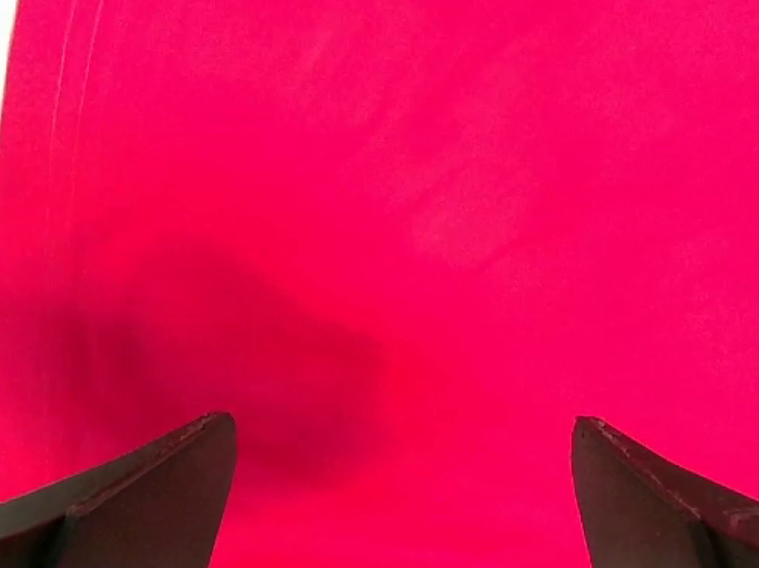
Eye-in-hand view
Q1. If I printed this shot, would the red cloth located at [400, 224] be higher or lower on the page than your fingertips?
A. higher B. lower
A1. A.

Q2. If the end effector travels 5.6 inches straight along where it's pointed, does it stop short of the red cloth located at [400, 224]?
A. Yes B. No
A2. B.

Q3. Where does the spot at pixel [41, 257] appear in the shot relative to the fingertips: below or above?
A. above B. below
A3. A.

